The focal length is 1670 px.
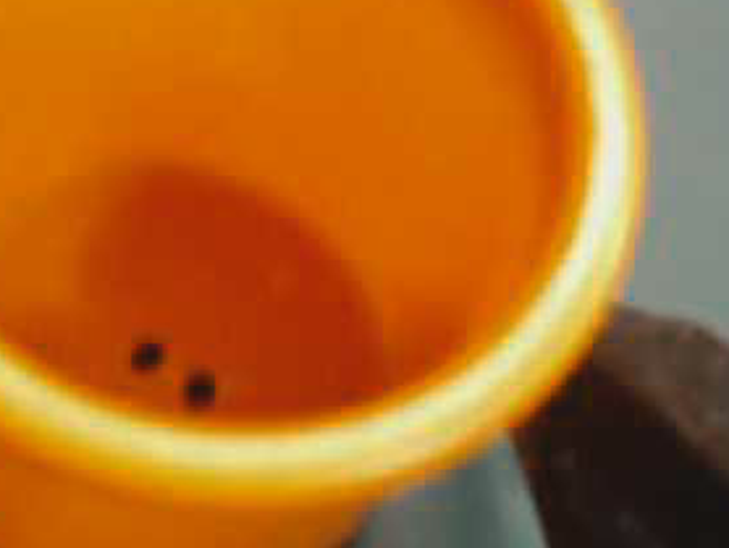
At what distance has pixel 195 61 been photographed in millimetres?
127

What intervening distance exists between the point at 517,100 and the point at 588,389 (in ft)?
0.11

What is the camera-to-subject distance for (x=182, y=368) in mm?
152

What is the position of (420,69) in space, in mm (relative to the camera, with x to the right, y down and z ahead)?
(4, -14, 119)

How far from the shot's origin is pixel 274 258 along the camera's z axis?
14.4cm

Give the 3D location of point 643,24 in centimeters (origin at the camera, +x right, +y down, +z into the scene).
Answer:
(3.2, -2.8, 19.4)

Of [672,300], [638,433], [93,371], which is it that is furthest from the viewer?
[672,300]

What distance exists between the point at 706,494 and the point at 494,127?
0.091 feet

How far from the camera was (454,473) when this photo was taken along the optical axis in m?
0.17

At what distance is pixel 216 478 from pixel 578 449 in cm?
5.9

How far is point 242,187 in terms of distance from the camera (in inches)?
5.53

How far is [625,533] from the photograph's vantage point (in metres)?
0.14

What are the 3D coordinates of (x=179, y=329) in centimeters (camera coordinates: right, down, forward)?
(-1.7, 0.5, 15.2)

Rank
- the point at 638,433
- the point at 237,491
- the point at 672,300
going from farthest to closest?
the point at 672,300 → the point at 638,433 → the point at 237,491

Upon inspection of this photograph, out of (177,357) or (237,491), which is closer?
(237,491)

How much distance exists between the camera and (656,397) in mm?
123

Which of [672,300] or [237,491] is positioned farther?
[672,300]

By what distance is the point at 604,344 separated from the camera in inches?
5.37

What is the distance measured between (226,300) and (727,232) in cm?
6.3

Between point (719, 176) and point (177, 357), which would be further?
point (719, 176)

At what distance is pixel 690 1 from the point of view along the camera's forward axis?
7.73 inches

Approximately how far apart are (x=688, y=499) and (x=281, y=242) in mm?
43
